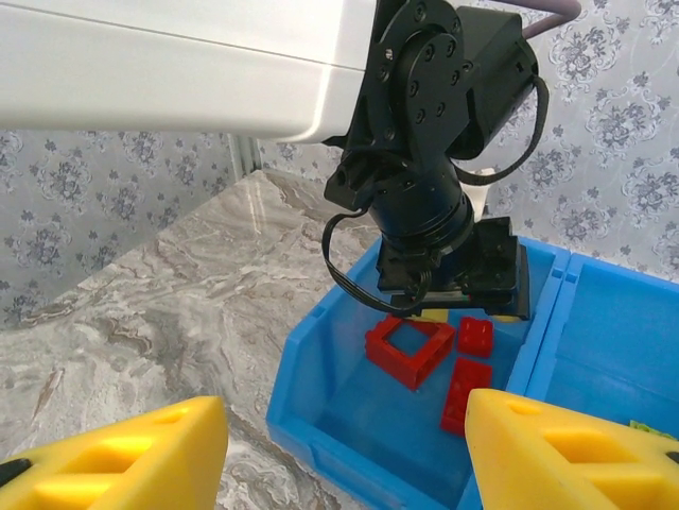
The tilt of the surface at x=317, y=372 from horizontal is 89 degrees.
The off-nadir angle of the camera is 51 degrees.
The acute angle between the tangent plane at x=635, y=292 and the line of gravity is 5 degrees.
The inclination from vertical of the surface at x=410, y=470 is 88 degrees.
